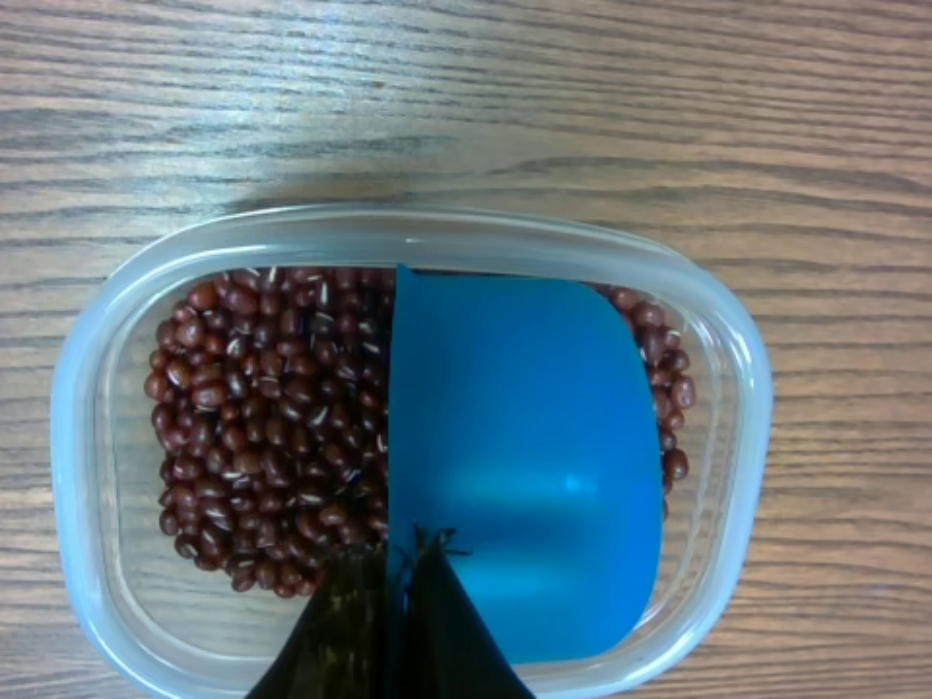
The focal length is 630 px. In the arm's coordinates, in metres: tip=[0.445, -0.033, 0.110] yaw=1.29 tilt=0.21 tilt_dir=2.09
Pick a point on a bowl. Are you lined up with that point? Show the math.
Bowl: at (181, 602)
Spot straight below the gripper: (369, 416)
Error right in the image: about -0.064 m
Error up in the image: about -0.089 m
Image right, in the arm's axes = (cos(yaw), sin(yaw)) = (cos(1.29), sin(1.29)) = (0.277, 0.961)
Image up, in the arm's axes = (-sin(yaw), cos(yaw)) = (-0.961, 0.277)
Move = error right * image right + error up * image up = -0.064 * (0.277, 0.961) + (-0.089) * (-0.961, 0.277) = (0.068, -0.086) m
Target = tip + move = (0.445, -0.033) + (0.068, -0.086) = (0.513, -0.119) m
Length of the move = sqrt(0.068^2 + (-0.086)^2) = 0.110 m
Lined up (within 0.02 m)? 0.110 >= 0.02, so no
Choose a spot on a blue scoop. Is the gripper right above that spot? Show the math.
Blue scoop: at (525, 466)
Spot straight below the gripper: (369, 416)
Error right in the image: about 0.026 m
Error up in the image: about 0.006 m, ignoring height (the point only appears below the landing spot because of the viewpoint)
Image right, in the arm's axes = (cos(yaw), sin(yaw)) = (cos(1.29), sin(1.29)) = (0.277, 0.961)
Image up, in the arm's axes = (-sin(yaw), cos(yaw)) = (-0.961, 0.277)
Move = error right * image right + error up * image up = 0.026 * (0.277, 0.961) + 0.006 * (-0.961, 0.277) = (0.001, 0.027) m
Target = tip + move = (0.445, -0.033) + (0.001, 0.027) = (0.446, -0.006) m
Length of the move = sqrt(0.001^2 + 0.027^2) = 0.027 m
Lined up (within 0.02 m)? 0.027 >= 0.02, so no
